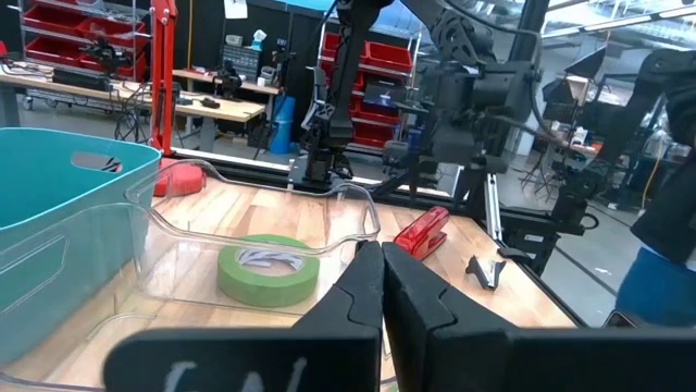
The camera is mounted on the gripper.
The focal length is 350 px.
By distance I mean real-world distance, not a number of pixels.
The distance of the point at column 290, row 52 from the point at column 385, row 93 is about 132.2 cm.
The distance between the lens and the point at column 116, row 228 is 34.2 cm.
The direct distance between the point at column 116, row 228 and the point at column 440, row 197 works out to 65.6 cm.
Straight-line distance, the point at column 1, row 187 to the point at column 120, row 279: 19.2 cm.
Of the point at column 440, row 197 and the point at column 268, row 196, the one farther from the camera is the point at column 440, row 197.
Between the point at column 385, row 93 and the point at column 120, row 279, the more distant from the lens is the point at column 385, row 93.
